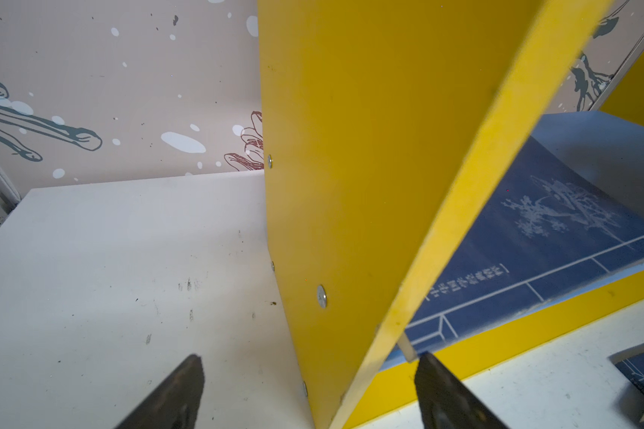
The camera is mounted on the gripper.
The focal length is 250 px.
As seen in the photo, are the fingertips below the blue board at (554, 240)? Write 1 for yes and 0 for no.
1
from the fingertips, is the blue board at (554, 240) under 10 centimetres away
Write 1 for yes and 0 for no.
0
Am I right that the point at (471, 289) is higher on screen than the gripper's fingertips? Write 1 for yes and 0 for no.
1
